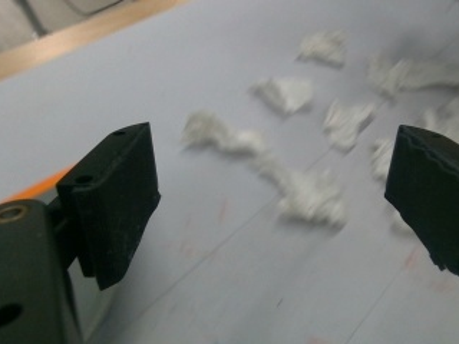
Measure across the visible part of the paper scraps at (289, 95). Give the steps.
Actual span ≈ 5.2 cm
Edges: (259, 98), (313, 94)
Apparent span = sqrt((313 - 259)^2 + (98 - 94)^2) = 54 px
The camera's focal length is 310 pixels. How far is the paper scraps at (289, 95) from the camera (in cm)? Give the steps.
Distance from the camera = focal length * actual span / apparent span = 310 * 5.2 / 54 = 29.9 cm
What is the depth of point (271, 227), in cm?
21.4
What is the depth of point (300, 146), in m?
0.258
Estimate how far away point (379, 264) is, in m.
0.197
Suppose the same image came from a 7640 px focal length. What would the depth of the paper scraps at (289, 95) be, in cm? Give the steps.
Distance from the camera = focal length * actual span / apparent span = 7640 * 5.2 / 54 = 735.7 cm
